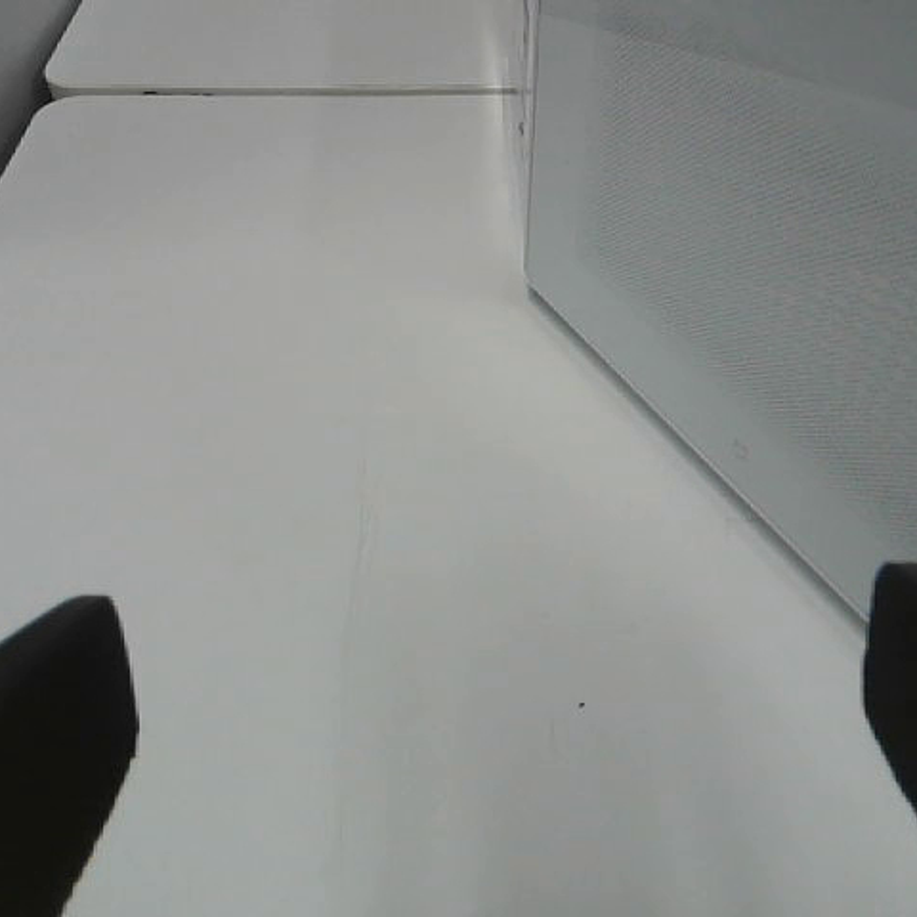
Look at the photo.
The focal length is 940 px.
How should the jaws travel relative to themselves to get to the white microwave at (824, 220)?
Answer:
I'd say 11.4 cm right, 2.0 cm up and 22.8 cm forward.
